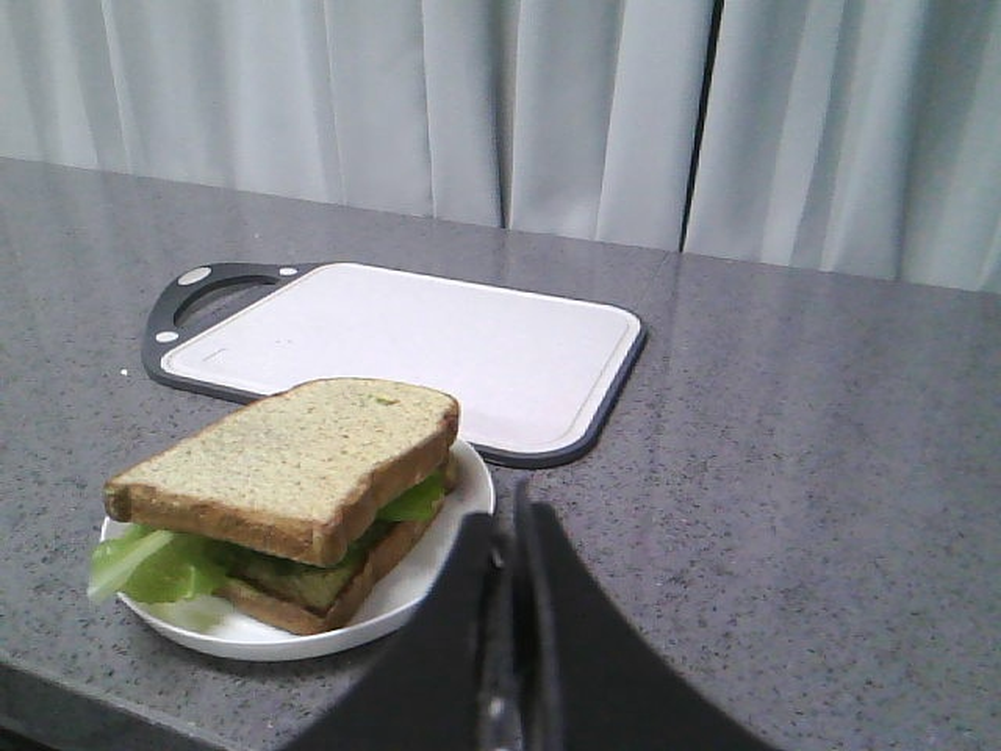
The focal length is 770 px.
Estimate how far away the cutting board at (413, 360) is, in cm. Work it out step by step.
Actual size ≈ 35.7 cm
Edge pixels: (150, 317), (616, 394)
Size in the image = √((616 − 150)² + (394 − 317)²) = 472 px
Depth = focal length × actual size ÷ size in the image = 770 × 35.7 ÷ 472 = 58.2 cm
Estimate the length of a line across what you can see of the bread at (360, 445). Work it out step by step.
Actual size ≈ 13.8 cm
Edge pixels: (198, 533), (451, 396)
Size in the image = √((451 − 198)² + (533 − 396)²) = 288 px
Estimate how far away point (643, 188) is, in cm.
78.2
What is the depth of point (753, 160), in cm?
74.0
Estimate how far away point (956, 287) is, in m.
0.722
